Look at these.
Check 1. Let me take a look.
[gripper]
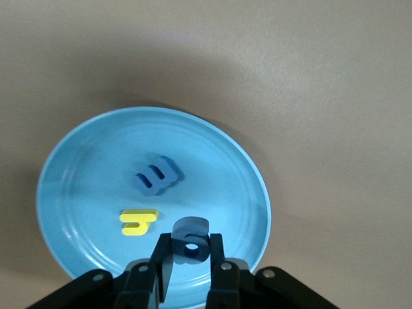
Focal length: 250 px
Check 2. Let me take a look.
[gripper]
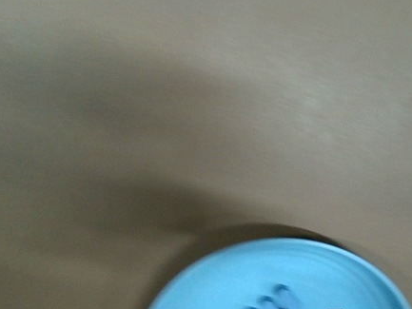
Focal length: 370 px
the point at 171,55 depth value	23.8 cm
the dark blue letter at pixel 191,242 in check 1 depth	14.3 cm
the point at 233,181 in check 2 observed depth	24.6 cm
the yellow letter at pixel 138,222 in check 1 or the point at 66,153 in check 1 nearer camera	the point at 66,153 in check 1
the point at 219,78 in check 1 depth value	19.7 cm
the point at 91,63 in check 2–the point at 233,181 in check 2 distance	11.6 cm
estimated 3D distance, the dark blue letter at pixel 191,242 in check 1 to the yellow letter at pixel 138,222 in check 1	10.3 cm
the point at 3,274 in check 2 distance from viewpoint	26.7 cm
